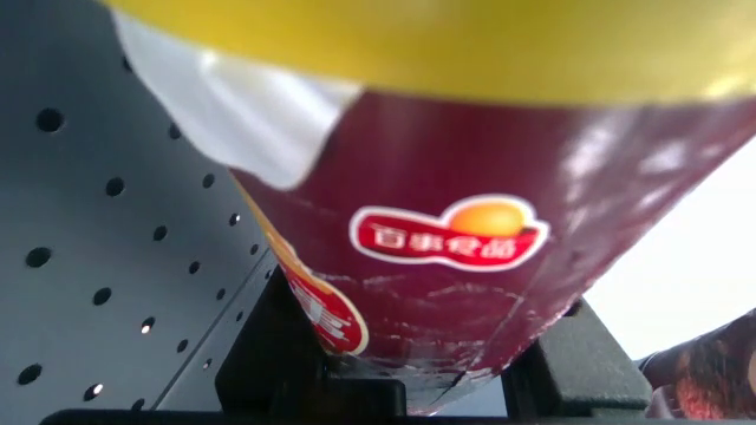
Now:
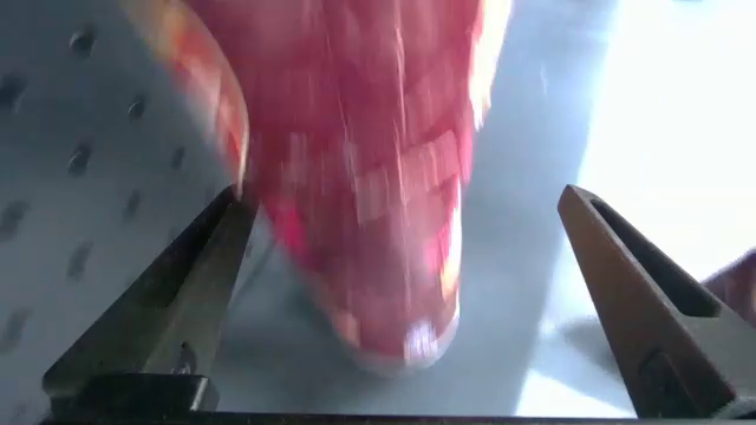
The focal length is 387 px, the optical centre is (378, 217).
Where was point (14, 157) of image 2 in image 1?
[104, 257]
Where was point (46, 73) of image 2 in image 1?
[137, 178]
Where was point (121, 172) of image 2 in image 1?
[183, 253]
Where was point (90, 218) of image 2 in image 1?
[154, 299]
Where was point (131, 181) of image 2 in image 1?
[191, 259]
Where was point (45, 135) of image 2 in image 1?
[129, 232]
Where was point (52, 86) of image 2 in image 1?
[140, 189]
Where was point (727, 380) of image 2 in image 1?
on the gripper
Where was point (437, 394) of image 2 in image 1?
out of view
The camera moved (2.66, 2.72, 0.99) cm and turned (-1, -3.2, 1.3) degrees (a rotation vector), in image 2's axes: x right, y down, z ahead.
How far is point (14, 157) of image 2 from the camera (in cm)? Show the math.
In image 1: (104, 257)
Lens distortion: small
With the camera's turn undone = (104, 257) rotated by (1, 3.2, -1.3) degrees = (137, 255)
Disparity in x = 137 - 14 = 123 px
Pixels from centre = 137 - 378 = -241 px
Depth = (focal length * move right - pixels from centre * move ahead) / disparity = (387 * 2.66 - (-241) * 0.99) / 123 = (1029.42 - (-238.59)) / 123 = 1268.01 / 123 = 10.3 cm
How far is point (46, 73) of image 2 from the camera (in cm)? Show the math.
In image 1: (137, 178)
Lens distortion: small
With the camera's turn undone = (137, 178) rotated by (1, 3.2, -1.3) degrees = (165, 178)
Disparity in x = 165 - 46 = 119 px
Pixels from centre = 165 - 378 = -213 px
Depth = (focal length * move right - pixels from centre * move ahead) / disparity = (387 * 2.66 - (-213) * 0.99) / 119 = (1029.42 - (-210.87)) / 119 = 1240.29 / 119 = 10.4 cm
